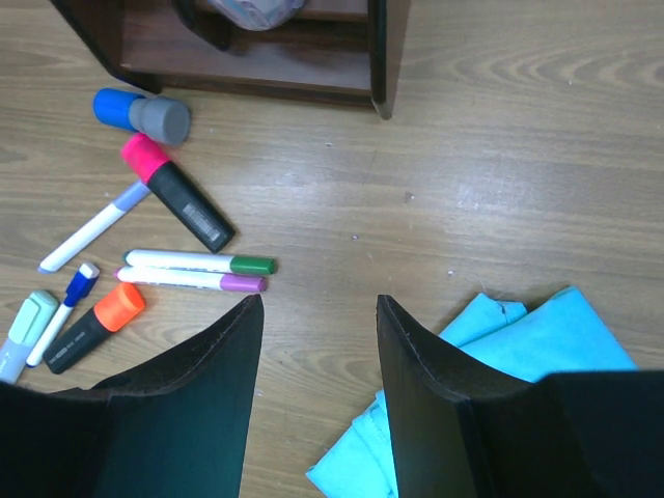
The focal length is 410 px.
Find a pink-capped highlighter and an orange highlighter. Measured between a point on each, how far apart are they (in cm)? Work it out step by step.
Pink-capped highlighter: pixel (158, 171), depth ~ 29.8 cm
Orange highlighter: pixel (118, 308), depth ~ 31.3 cm
Difference across the image ~ 11.0 cm
Depth difference = 31.3 - 29.8 = 1.5 cm
Distance = sqrt(difference across the image**2 + depth difference**2) = sqrt(11.0**2 + 1.5**2) = 11.1 cm
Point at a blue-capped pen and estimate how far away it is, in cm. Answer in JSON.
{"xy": [81, 284], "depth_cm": 32.4}
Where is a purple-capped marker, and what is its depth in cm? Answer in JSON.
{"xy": [135, 194], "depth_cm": 31.3}
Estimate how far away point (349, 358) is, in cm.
29.7
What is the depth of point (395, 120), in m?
0.279
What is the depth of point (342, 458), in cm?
28.9
